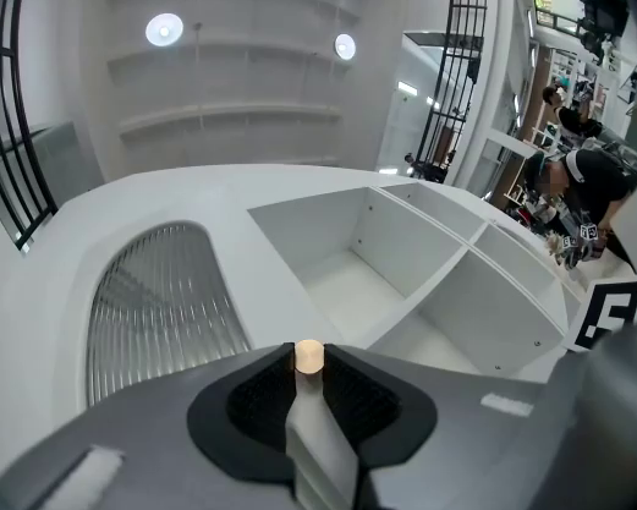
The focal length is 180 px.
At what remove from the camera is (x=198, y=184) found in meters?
0.976

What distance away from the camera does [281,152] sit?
4.099m

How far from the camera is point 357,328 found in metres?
0.437

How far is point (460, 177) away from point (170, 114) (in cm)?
560.4

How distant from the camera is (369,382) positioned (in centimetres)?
7.0

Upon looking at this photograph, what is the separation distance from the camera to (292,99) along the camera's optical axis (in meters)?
3.427

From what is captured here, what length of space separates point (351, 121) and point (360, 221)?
5025 millimetres

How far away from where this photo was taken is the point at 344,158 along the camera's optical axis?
490.6cm

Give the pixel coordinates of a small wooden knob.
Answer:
(309, 356)

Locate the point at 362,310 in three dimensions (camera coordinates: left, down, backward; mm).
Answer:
(-119, 148, -480)

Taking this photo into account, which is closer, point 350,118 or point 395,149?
point 350,118

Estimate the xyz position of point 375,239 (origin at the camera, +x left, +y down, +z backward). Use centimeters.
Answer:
(-18.1, -5.0, -56.9)

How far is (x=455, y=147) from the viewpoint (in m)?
3.032

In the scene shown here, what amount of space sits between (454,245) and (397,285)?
0.216 metres

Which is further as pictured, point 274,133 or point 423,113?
point 423,113

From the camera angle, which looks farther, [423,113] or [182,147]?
[423,113]

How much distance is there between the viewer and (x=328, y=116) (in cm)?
411.0

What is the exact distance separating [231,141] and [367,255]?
413.4 cm
